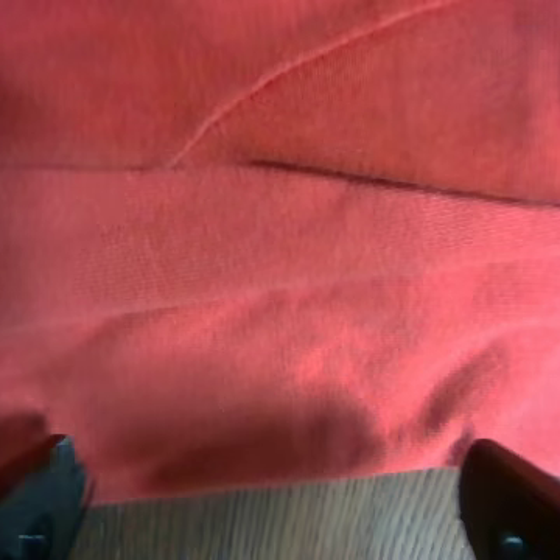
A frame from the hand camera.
Am I, at my fingertips, closer than 0.8 in to the red fabric located at (276, 241)?
no
